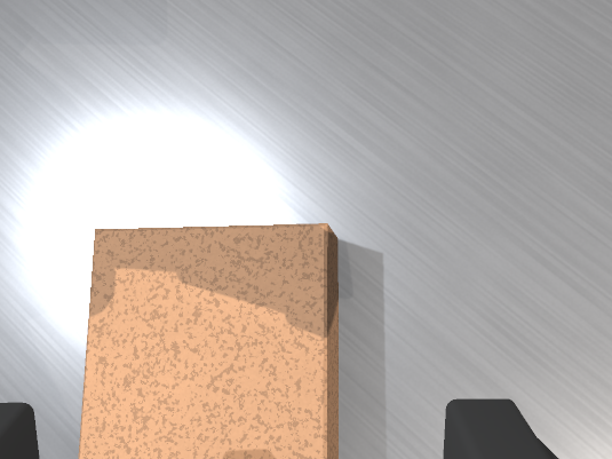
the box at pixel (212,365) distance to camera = 0.142 m
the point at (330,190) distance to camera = 0.170 m
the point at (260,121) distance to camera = 0.177 m
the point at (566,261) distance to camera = 0.156 m
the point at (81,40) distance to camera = 0.192 m
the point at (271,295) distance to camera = 0.143 m
